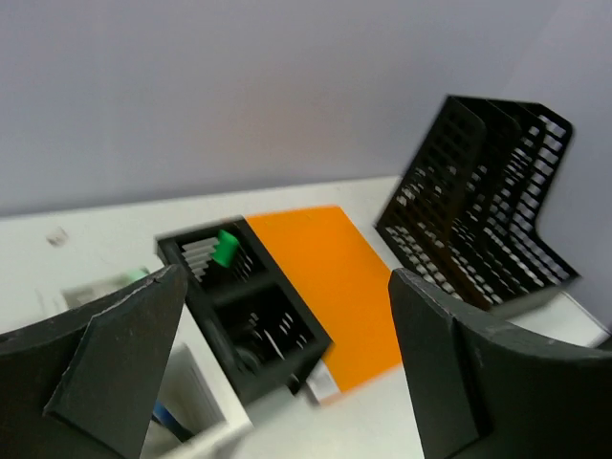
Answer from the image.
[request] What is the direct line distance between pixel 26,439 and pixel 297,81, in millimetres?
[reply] My estimate is 600 mm.
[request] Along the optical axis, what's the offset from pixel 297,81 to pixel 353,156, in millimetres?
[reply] My estimate is 195 mm.
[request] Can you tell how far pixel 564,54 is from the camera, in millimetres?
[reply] About 740 mm from the camera.
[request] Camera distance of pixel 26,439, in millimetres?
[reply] Looks like 69 mm.
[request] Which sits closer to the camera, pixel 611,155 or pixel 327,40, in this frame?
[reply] Going with pixel 327,40.
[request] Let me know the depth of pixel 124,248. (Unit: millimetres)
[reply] Depth: 535 mm.
